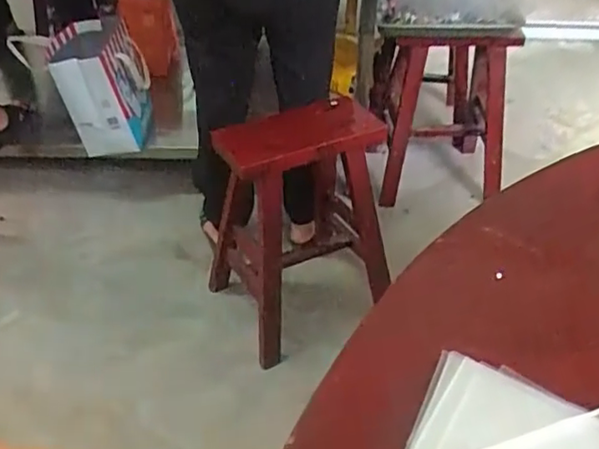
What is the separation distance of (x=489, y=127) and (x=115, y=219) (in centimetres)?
120.1

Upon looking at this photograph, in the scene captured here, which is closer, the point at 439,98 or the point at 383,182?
the point at 383,182

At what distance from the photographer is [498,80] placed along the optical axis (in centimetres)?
172.3

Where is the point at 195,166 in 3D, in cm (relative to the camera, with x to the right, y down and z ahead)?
(-32.6, -18.1, 190.4)

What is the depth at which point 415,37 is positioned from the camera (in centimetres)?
162.3

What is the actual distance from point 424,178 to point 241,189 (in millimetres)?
826

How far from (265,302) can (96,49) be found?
81.0 cm

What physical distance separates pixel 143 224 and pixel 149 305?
1.014 feet

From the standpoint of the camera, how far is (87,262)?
6.079 feet

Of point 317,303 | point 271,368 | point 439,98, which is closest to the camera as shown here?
point 271,368

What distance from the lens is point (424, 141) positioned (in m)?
1.94

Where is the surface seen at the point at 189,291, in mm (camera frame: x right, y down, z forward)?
(-308, 188, 1704)

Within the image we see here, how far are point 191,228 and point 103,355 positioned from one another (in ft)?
1.65

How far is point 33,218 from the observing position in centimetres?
192.5

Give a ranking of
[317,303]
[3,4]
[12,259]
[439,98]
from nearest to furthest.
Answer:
[317,303], [12,259], [439,98], [3,4]

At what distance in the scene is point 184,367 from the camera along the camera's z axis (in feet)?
4.82

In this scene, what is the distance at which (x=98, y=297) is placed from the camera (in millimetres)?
1810

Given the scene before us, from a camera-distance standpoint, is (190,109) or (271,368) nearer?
(271,368)

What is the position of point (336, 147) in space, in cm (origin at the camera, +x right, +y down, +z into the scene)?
(7.6, -16.0, 126.1)

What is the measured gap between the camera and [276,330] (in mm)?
1456

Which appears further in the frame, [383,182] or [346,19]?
[346,19]

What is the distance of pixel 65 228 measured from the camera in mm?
1927

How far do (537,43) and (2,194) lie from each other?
6.639ft
